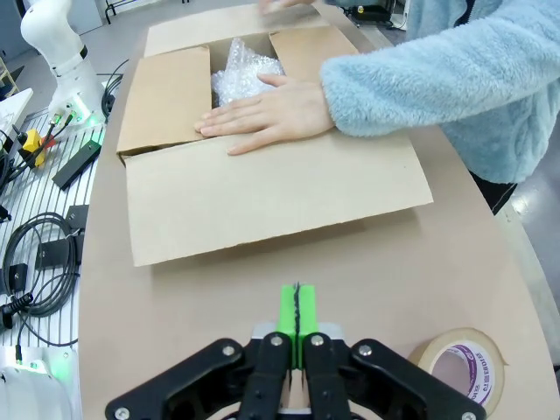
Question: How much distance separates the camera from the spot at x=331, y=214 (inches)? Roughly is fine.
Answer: Roughly 12 inches.

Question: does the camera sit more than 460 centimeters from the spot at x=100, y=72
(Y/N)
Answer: N.

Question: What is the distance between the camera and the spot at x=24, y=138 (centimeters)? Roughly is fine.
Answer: Roughly 62 centimeters.

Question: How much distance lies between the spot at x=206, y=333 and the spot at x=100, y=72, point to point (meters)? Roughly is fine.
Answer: Roughly 2.84 meters.

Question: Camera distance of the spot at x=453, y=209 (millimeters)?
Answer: Roughly 397 millimeters.

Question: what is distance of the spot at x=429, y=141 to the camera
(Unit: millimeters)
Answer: Roughly 465 millimeters.

